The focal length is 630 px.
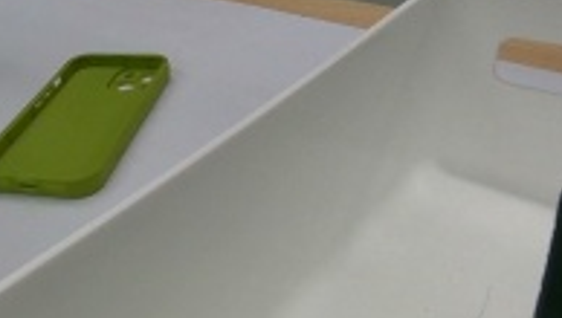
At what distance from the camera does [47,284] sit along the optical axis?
143 millimetres

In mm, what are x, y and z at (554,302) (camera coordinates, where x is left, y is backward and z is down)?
(-36, -92, 20)

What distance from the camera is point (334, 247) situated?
0.27 metres

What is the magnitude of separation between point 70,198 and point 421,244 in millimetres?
173

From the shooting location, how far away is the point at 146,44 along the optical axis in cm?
48.2

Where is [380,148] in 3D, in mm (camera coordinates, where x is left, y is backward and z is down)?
(-41, -283, -4)

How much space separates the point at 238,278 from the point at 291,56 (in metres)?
0.26

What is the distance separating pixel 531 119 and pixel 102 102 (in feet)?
0.81

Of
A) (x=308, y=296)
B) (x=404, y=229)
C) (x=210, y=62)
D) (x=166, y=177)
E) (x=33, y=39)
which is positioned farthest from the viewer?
(x=33, y=39)

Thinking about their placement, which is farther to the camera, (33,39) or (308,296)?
(33,39)

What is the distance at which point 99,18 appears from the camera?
0.54 m

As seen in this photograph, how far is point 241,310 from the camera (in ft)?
0.74

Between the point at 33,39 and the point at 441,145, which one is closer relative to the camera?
the point at 441,145

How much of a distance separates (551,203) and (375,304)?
0.10 meters

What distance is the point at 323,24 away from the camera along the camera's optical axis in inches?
19.53

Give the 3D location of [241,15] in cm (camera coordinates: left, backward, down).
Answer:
(3.4, -52.1, -11.8)

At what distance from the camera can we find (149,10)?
546 millimetres

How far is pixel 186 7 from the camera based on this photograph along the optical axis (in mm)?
545

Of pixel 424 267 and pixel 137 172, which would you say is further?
pixel 137 172

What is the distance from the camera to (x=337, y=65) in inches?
8.94

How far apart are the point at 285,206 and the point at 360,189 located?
0.197 feet

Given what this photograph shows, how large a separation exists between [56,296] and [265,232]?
0.294 ft

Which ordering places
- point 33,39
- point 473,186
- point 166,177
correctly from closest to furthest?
point 166,177
point 473,186
point 33,39
